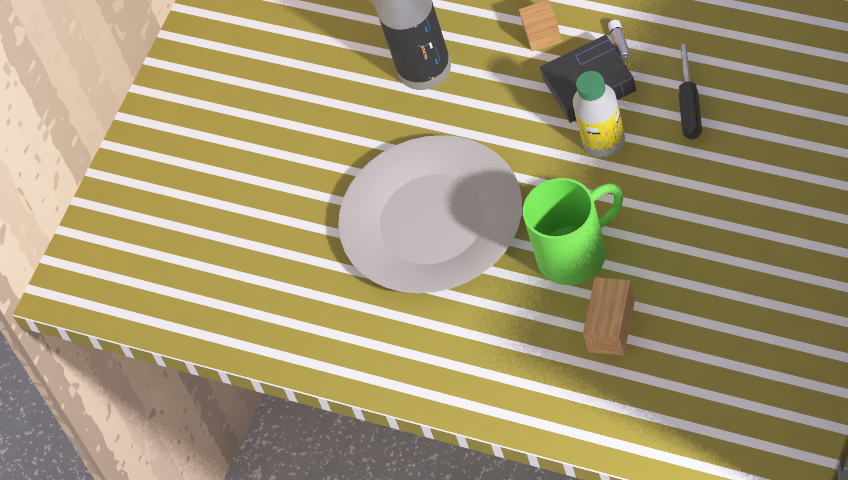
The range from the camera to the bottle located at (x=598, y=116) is 3.0 m.
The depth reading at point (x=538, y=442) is 2.9 m.
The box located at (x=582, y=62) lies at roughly 3.1 m from the camera.
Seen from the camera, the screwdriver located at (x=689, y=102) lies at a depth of 3.0 m.
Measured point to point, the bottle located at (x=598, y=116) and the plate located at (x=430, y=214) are 0.2 m apart.
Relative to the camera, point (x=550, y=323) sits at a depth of 2.9 m.
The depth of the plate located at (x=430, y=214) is 3.0 m.
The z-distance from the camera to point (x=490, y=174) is 3.0 m.
